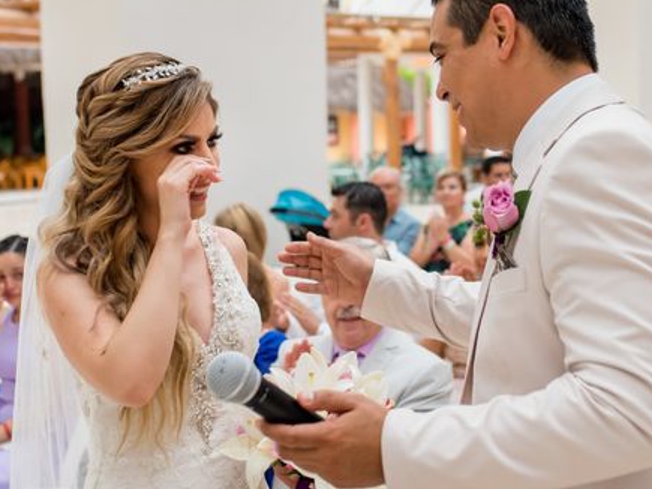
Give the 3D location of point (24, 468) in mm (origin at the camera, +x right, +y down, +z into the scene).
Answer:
(-772, 575, 3211)

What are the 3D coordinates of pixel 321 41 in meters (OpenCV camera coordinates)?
(-0.02, -1.01, 6.24)

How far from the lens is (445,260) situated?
284 inches

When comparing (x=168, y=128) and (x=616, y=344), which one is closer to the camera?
(x=616, y=344)

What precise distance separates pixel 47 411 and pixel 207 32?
9.54ft

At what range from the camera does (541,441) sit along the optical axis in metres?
1.43

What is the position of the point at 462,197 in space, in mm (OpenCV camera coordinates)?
(981, -339, 8973)

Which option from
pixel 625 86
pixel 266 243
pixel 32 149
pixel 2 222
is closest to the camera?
pixel 266 243

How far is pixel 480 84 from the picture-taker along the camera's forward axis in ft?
5.60

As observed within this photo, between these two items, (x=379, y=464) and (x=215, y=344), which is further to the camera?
(x=215, y=344)

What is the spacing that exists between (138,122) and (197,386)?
520 millimetres

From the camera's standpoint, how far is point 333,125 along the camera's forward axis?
3782 cm

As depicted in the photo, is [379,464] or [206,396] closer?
[379,464]

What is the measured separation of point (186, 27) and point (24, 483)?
272cm

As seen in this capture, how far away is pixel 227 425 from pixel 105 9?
123 inches

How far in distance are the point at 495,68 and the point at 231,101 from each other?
4.21 metres

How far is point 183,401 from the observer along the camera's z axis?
2.40m

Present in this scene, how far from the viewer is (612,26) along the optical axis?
28.3 feet

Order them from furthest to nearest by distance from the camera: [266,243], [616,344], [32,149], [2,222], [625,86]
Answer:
[32,149]
[2,222]
[625,86]
[266,243]
[616,344]

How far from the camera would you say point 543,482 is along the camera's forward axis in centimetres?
145

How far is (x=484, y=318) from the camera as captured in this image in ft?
5.45

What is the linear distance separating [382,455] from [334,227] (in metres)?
4.58

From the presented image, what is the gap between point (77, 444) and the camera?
321 cm
